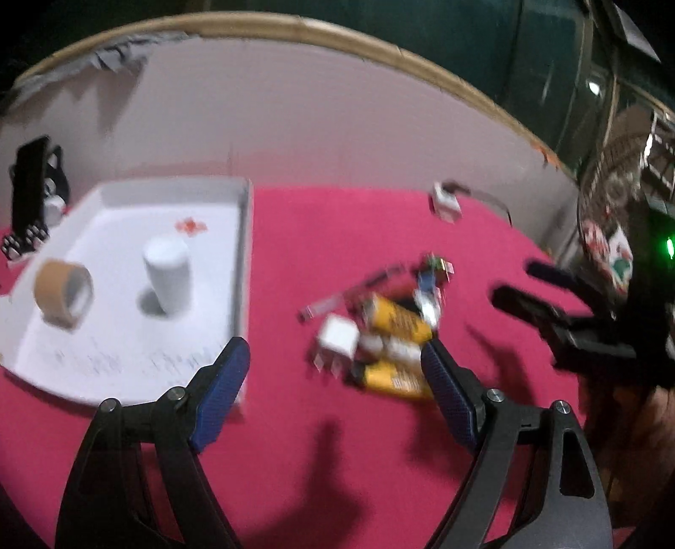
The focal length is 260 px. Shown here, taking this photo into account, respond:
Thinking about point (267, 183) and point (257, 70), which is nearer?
point (257, 70)

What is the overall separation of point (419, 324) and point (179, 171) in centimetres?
38.3

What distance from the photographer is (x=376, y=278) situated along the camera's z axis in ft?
0.888

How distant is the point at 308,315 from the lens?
22.1 cm

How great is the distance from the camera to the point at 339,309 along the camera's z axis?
23.6 centimetres

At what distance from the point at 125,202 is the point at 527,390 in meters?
0.558

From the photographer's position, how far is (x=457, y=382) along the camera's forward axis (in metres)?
0.080

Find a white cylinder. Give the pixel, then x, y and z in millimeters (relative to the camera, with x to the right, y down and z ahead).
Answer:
(166, 275), at (-118, 1, 152)

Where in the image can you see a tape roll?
(62, 292)

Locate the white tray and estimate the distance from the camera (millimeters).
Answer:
[126, 199], 276 millimeters

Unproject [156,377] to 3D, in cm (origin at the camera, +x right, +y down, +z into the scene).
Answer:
(-12.8, 7.3, 14.1)

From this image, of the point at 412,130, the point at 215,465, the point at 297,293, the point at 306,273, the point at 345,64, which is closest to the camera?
the point at 215,465

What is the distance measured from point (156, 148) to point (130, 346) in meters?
0.293

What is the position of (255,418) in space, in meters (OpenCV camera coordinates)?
(-0.053, 0.093, 0.145)

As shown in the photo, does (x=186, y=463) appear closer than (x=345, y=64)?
Yes

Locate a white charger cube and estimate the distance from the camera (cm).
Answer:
(338, 339), 18.1 cm

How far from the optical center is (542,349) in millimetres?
242

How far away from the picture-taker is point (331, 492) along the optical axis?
0.382 ft

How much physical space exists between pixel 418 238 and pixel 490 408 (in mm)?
333

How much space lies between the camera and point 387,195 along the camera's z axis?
489mm

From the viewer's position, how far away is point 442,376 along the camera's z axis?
0.295ft
